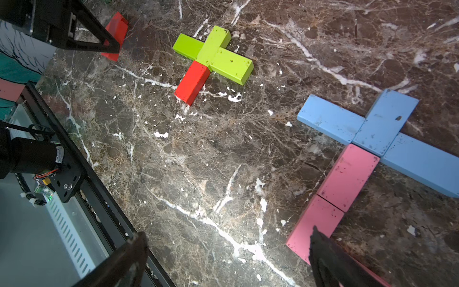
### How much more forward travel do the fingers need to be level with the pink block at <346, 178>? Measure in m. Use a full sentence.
Only counting the approach direction, the pink block at <346, 178> is forward of the fingertip plane by 0.072m.

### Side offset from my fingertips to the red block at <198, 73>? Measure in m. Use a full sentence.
Measured sideways from the fingers, the position of the red block at <198, 73> is 0.047m left.

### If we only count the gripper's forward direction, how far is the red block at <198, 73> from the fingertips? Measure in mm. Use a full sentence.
Only counting the approach direction, the red block at <198, 73> is forward of the fingertip plane by 208mm.

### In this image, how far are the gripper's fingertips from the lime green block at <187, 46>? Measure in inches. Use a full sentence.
From the end effector fingertips to the lime green block at <187, 46> it is 11.0in.

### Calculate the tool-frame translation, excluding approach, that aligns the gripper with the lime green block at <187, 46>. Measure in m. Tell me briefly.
Move 0.069m left and 0.109m up.

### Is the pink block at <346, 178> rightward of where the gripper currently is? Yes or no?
yes

